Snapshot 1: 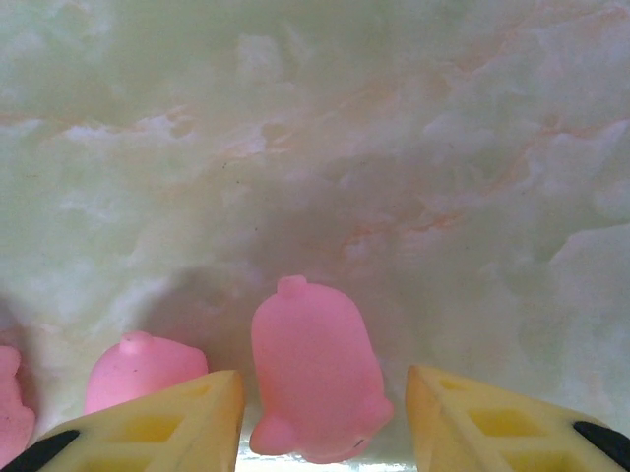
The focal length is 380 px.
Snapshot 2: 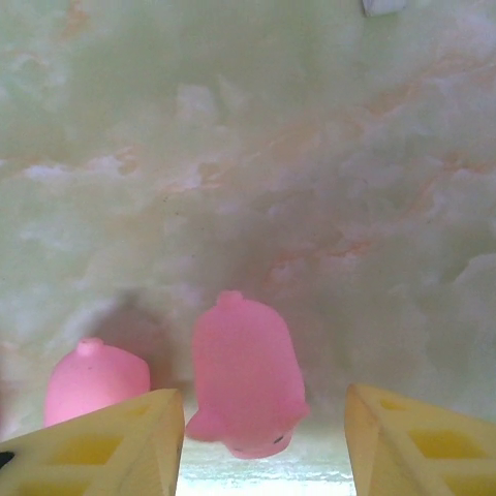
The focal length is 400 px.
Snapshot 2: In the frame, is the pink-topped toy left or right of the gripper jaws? Left.
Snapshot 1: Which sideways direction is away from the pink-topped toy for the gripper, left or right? Right.
